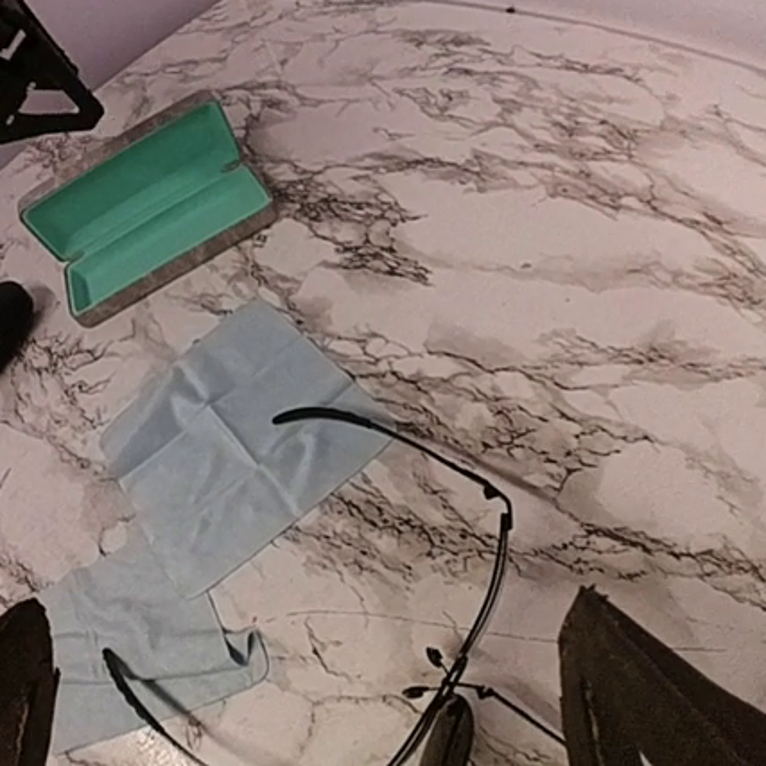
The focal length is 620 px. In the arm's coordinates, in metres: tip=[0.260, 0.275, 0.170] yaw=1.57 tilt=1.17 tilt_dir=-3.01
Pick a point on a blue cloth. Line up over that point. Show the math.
Blue cloth: at (217, 479)
Going straight down, the gripper lands at: (417, 704)
Error right in the picture ≈ -0.097 m
Error up in the picture ≈ 0.122 m
Picture right, in the arm's axes = (cos(yaw), sin(yaw)) = (cos(1.57), sin(1.57)) = (0.001, 1.000)
Picture up, in the arm's axes = (-sin(yaw), cos(yaw)) = (-1.000, 0.001)
Move = error right × picture right + error up × picture up = -0.097 × (0.001, 1.000) + 0.122 × (-1.000, 0.001) = (-0.122, -0.097) m
Target = tip + move = (0.260, 0.275) + (-0.122, -0.097) = (0.138, 0.178) m
Length of the move = √((-0.122)² + (-0.097)²) = 0.156 m
Already lined up (within 0.02 m)? 0.156 ≥ 0.02, so no
